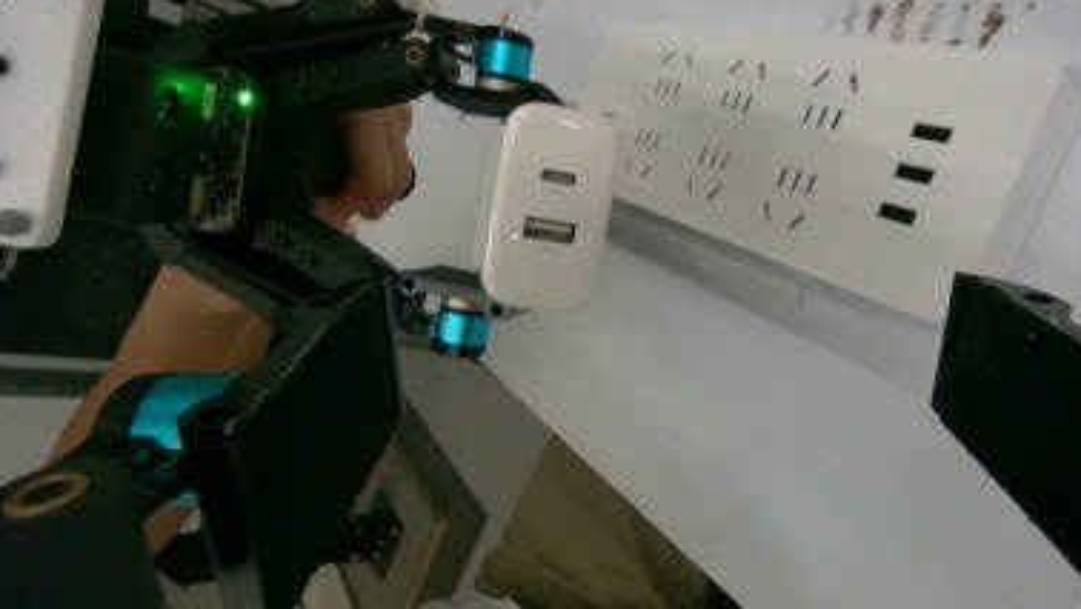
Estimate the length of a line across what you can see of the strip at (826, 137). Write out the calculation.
Physical size: about 8.8 cm
Endpoints: (815, 275), (835, 41)
Apparent size = sqrt((835 - 815)^2 + (275 - 41)^2) = 235 px
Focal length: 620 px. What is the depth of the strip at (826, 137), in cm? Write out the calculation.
Distance = focal length * physical size / apparent size = 620 * 8.8 / 235 = 23.2 cm
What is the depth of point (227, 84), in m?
0.18
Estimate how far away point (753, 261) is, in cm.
27.0
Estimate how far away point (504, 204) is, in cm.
14.1
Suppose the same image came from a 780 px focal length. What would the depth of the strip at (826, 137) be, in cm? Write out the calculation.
Distance = focal length * physical size / apparent size = 780 * 8.8 / 235 = 29.2 cm
